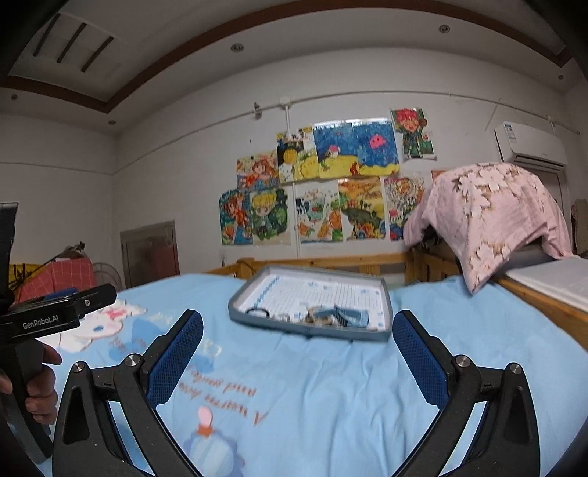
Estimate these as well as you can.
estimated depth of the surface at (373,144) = 1221 millimeters
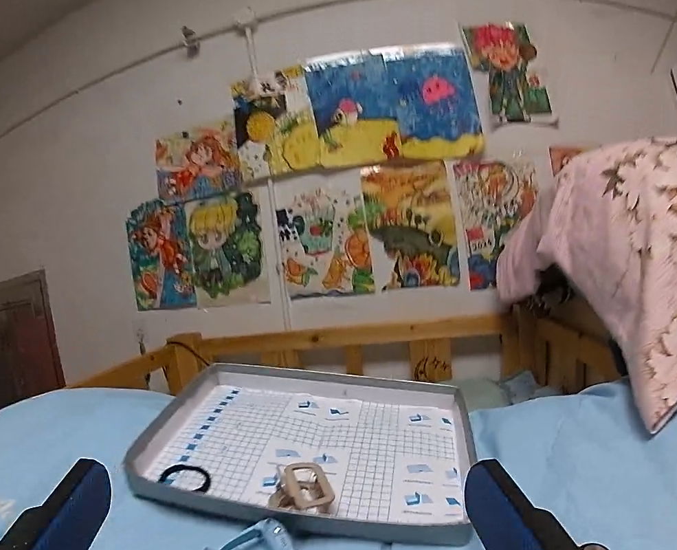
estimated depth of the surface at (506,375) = 1140 millimeters
